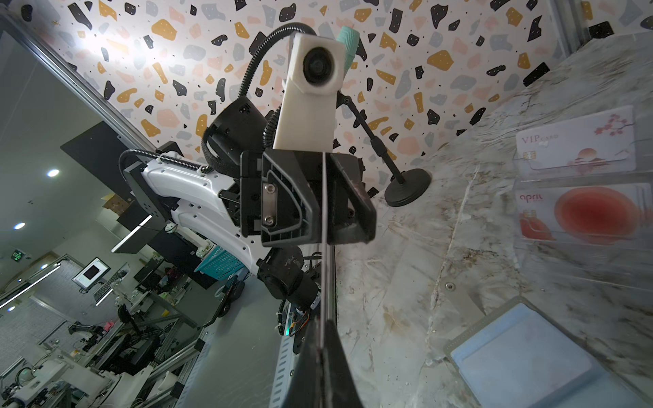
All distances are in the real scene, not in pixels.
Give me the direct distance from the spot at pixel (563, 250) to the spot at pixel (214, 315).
Just about 86.9 cm.
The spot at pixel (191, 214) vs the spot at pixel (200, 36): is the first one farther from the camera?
No.
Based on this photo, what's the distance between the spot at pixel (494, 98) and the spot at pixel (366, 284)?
They're about 56.4 cm apart.
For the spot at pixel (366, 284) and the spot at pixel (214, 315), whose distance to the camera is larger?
The spot at pixel (214, 315) is further away.
